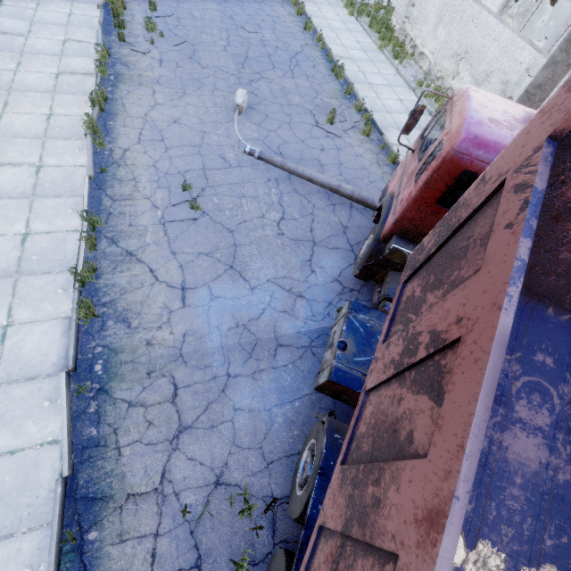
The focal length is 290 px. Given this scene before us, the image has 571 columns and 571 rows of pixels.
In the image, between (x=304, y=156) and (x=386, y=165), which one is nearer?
(x=304, y=156)

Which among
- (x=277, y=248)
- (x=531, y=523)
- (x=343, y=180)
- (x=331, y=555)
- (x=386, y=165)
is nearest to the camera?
(x=331, y=555)

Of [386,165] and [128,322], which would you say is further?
[386,165]

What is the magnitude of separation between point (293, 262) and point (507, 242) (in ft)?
17.0

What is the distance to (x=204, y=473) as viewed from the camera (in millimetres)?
4379

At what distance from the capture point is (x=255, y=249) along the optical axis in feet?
21.8

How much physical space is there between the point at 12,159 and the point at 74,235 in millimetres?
2723

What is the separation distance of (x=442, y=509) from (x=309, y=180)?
25.6ft

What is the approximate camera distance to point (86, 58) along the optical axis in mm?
8945

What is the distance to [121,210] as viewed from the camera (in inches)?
254

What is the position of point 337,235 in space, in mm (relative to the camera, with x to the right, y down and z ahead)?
(1345, -1276, 7355)

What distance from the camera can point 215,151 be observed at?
8047 mm

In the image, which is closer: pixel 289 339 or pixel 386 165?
pixel 289 339

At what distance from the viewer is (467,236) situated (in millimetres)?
2084

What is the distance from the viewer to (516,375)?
274 cm

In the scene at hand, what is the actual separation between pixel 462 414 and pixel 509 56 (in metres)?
14.5

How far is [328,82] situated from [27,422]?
13.5 metres

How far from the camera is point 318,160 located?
8.76m

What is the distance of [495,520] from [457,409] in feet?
6.61

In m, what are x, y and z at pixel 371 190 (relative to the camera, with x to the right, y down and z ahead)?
(2.57, -2.84, 8.53)

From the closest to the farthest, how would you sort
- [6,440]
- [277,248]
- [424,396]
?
[424,396] → [6,440] → [277,248]

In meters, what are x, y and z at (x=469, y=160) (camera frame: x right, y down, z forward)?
(2.33, -1.58, 3.61)

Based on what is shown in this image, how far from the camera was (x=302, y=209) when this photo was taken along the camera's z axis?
759 cm
